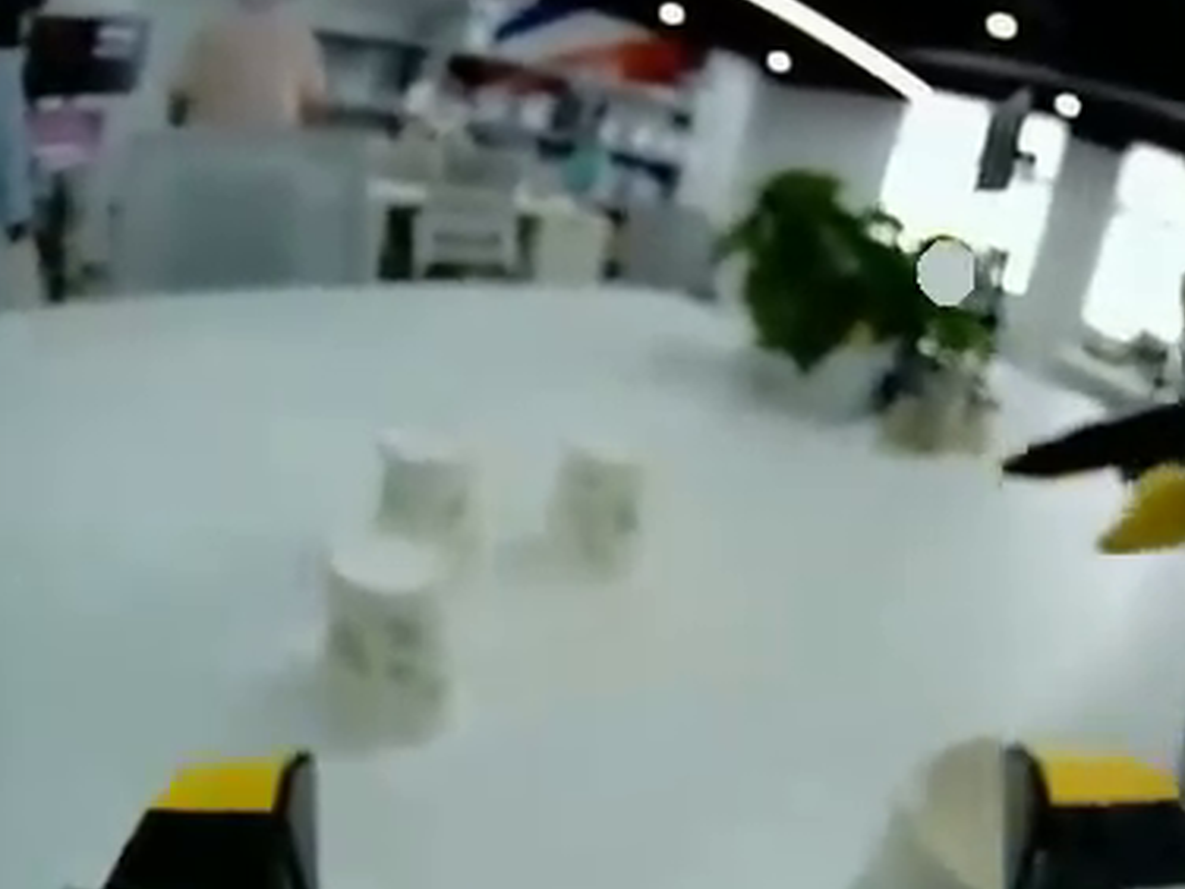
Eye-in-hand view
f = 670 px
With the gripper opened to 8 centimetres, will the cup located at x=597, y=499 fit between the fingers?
Yes.
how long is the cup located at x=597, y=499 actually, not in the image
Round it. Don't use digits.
Eight centimetres.
